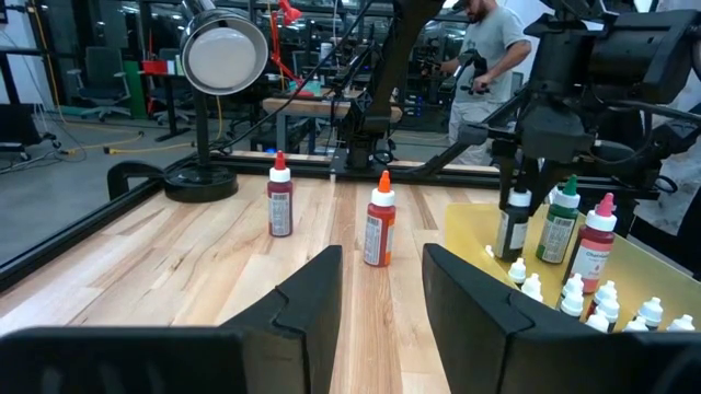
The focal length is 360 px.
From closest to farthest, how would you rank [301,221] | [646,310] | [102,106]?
[646,310], [301,221], [102,106]

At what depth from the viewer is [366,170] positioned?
0.755 m

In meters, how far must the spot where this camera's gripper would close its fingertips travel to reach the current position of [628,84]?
0.347

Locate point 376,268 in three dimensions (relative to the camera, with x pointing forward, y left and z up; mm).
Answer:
(445, -29, -86)

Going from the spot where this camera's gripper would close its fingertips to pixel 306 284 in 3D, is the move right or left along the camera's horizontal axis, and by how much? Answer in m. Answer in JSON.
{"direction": "left", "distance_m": 0.021}

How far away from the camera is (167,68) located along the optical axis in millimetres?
3212

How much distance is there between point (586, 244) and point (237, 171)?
25.37 inches

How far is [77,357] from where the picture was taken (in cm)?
3.6

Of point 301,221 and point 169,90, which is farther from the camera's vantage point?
point 169,90

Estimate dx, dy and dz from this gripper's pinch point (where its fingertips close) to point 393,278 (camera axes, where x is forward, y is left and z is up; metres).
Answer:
(0.317, -0.038, -0.075)

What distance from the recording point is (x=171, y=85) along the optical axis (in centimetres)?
355.4

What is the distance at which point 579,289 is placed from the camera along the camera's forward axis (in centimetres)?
34.3

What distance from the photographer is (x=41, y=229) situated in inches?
76.12

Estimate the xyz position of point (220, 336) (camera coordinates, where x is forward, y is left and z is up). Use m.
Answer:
(0.035, 0.013, -0.014)

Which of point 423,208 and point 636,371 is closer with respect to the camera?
point 636,371

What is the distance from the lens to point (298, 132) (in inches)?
81.57

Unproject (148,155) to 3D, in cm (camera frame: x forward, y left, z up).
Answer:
(308.0, 179.3, 38.8)

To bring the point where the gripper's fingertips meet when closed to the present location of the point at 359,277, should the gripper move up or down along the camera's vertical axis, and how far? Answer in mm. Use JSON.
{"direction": "down", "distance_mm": 73}

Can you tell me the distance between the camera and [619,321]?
14.47 inches

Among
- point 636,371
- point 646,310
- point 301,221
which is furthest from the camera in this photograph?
point 301,221

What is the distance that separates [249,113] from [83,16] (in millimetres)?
2065

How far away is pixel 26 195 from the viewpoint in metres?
2.334

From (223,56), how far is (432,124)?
3.158m

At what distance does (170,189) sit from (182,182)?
0.023 metres

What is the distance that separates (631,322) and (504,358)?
1.284 ft

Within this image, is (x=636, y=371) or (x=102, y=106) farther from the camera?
(x=102, y=106)

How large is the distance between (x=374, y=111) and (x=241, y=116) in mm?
2834
